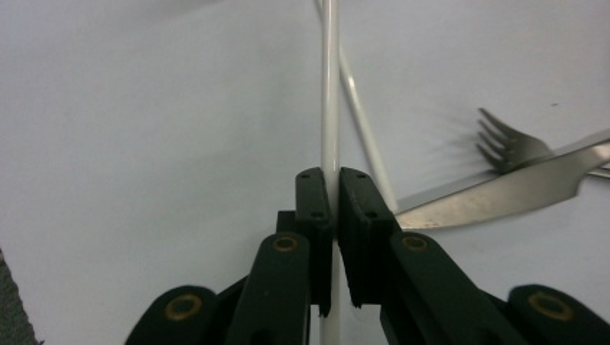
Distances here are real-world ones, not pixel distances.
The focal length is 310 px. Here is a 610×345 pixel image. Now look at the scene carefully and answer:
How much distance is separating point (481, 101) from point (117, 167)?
17.8 centimetres

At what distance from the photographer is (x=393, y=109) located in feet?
0.503

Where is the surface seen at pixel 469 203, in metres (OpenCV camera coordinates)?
(0.076, 0.014, 0.144)

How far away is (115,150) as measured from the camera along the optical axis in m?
0.140

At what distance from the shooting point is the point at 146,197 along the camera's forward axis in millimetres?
139

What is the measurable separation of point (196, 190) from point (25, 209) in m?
0.073

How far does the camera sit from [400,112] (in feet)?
0.503

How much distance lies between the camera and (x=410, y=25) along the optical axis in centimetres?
15.8

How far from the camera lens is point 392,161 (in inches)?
5.92

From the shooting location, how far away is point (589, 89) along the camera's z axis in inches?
6.41

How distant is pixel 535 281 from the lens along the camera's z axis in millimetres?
151

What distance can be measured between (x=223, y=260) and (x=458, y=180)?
11.7cm

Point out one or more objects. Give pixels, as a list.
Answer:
- white chopstick (331,101)

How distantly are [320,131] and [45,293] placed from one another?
0.139 m

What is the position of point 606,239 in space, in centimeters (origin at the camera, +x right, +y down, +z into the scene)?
(15.1, 3.3, 15.6)
